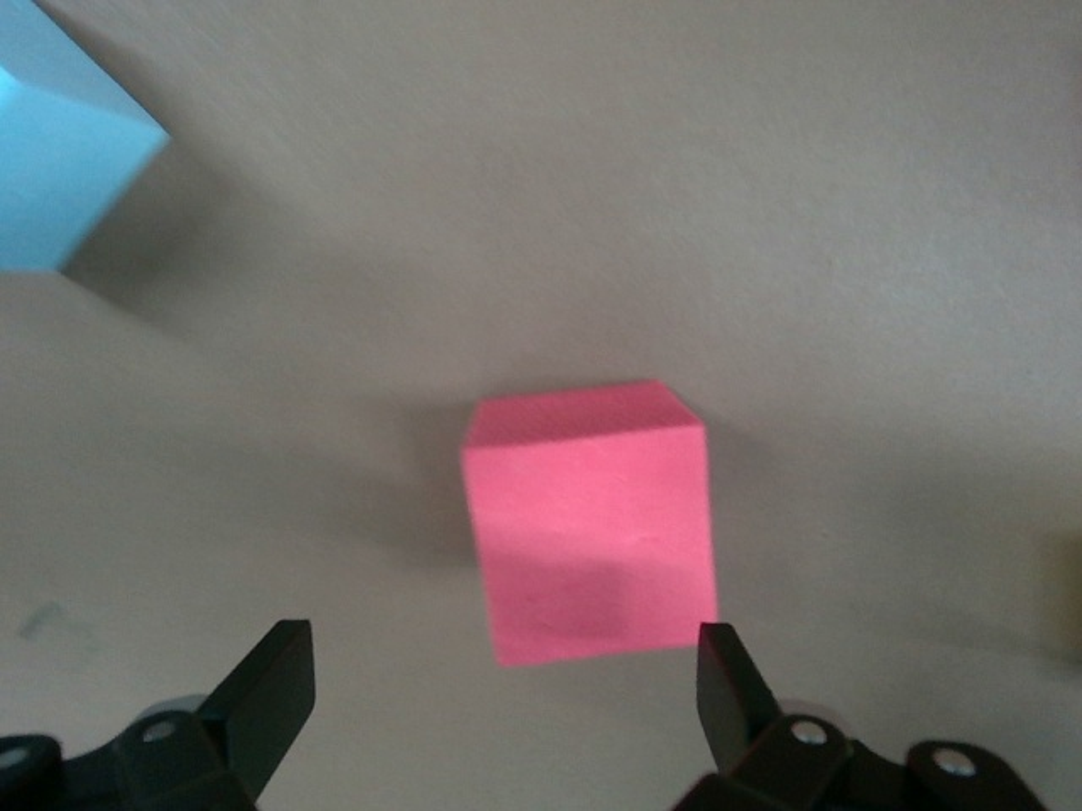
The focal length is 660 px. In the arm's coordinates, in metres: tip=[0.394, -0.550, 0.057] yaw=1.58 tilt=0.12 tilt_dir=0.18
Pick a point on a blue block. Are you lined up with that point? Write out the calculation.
Blue block: pixel (76, 136)
Spot straight below the gripper: (506, 645)
Gap right in the picture ≈ -0.105 m
Gap up in the picture ≈ 0.132 m
Picture right, in the arm's axes = (cos(yaw), sin(yaw)) = (cos(1.58), sin(1.58)) = (-0.009, 1.000)
Picture up, in the arm's axes = (-sin(yaw), cos(yaw)) = (-1.000, -0.009)
Move = gap right × picture right + gap up × picture up = -0.105 × (-0.009, 1.000) + 0.132 × (-1.000, -0.009) = (-0.131, -0.106) m
New position = tip + move = (0.394, -0.550) + (-0.131, -0.106) = (0.263, -0.656) m
Distance to move = √((-0.131)² + (-0.106)²) = 0.169 m
Lined up (within 0.02 m)? 0.169 ≥ 0.02, so no
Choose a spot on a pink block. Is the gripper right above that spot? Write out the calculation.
Pink block: pixel (587, 489)
Spot straight below the gripper: (506, 645)
Gap right in the picture ≈ 0.021 m
Gap up in the picture ≈ 0.043 m
Picture right, in the arm's axes = (cos(yaw), sin(yaw)) = (cos(1.58), sin(1.58)) = (-0.009, 1.000)
Picture up, in the arm's axes = (-sin(yaw), cos(yaw)) = (-1.000, -0.009)
Move = gap right × picture right + gap up × picture up = 0.021 × (-0.009, 1.000) + 0.043 × (-1.000, -0.009) = (-0.043, 0.021) m
New position = tip + move = (0.394, -0.550) + (-0.043, 0.021) = (0.351, -0.529) m
Distance to move = √((-0.043)² + 0.021²) = 0.048 m
Lined up (within 0.02 m)? 0.048 ≥ 0.02, so no
